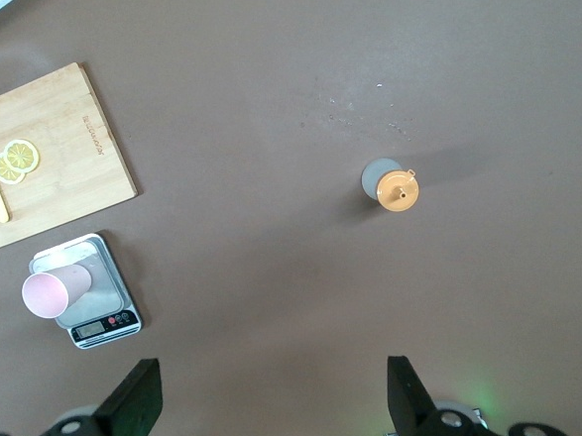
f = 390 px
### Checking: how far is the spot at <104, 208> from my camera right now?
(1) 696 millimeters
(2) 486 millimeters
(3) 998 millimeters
(1) 696 millimeters

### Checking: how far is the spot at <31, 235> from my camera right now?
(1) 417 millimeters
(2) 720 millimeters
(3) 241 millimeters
(2) 720 millimeters

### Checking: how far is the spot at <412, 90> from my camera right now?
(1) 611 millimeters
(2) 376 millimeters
(1) 611 millimeters

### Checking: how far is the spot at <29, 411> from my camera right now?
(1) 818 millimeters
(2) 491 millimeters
(1) 818 millimeters

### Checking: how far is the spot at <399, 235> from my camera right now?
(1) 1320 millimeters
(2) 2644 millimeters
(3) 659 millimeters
(3) 659 millimeters

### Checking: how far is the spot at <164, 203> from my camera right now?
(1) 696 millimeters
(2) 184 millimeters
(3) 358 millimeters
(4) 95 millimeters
(1) 696 millimeters

